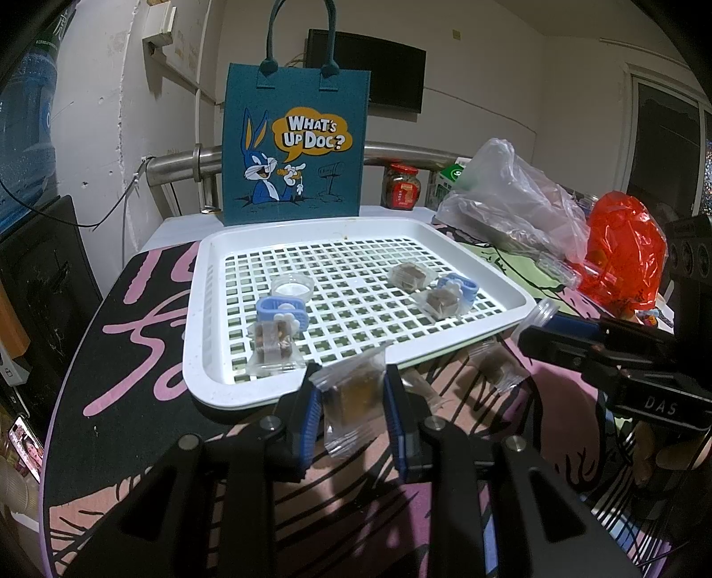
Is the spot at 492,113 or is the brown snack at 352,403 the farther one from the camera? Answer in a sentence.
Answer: Of the spot at 492,113 and the brown snack at 352,403, the more distant from the viewpoint is the spot at 492,113.
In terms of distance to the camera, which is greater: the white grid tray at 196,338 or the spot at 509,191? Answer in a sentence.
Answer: Of the white grid tray at 196,338 and the spot at 509,191, the more distant from the viewpoint is the spot at 509,191.
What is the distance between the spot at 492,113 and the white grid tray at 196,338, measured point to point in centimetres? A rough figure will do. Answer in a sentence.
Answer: The spot at 492,113 and the white grid tray at 196,338 sit about 243 centimetres from each other.
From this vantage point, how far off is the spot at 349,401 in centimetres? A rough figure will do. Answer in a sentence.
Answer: The camera sees the spot at 349,401 at a depth of 11 centimetres.
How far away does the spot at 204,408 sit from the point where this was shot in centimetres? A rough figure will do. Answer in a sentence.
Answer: The scene depth at the spot at 204,408 is 15 centimetres.
